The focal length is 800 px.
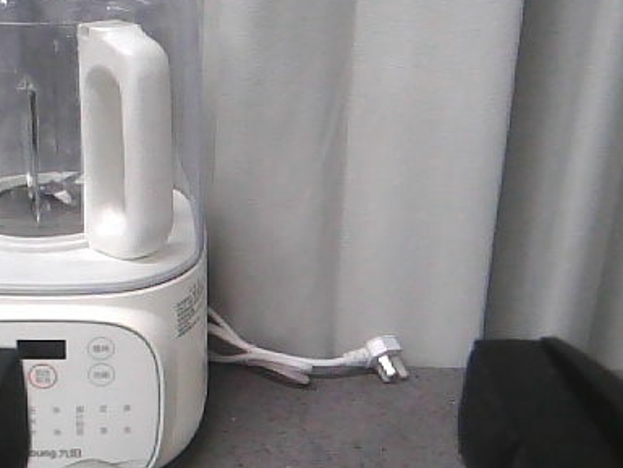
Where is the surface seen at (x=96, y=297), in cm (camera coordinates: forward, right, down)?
(49.6, -13.4, 4.0)

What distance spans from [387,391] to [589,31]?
34.4cm

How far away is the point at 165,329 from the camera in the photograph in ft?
1.704

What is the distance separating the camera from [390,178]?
0.698 meters

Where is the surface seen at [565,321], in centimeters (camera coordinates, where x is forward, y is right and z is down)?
(76.6, 23.1, 7.9)

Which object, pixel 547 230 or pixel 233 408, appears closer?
pixel 233 408

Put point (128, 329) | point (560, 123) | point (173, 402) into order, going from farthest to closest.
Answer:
point (560, 123) → point (173, 402) → point (128, 329)

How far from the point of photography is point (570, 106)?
0.690 meters

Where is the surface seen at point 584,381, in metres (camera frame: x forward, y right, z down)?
(0.102, 0.033, 0.018)

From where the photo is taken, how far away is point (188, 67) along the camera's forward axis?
0.531 metres

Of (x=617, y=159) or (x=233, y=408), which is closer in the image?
(x=233, y=408)

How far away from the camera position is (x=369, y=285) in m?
0.731

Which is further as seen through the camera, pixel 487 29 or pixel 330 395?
pixel 330 395

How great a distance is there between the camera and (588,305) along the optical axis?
77.8cm

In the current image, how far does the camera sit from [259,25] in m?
0.627

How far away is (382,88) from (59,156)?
0.279m

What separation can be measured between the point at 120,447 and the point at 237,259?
0.713 feet

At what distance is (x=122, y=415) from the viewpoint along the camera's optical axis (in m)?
0.521

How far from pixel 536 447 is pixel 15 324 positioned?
0.450 meters

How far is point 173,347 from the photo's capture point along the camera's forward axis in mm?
531

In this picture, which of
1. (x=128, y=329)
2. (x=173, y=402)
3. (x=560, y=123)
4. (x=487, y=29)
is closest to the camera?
(x=128, y=329)

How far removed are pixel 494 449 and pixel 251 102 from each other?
573 millimetres

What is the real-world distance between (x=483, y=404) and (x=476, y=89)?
590 mm
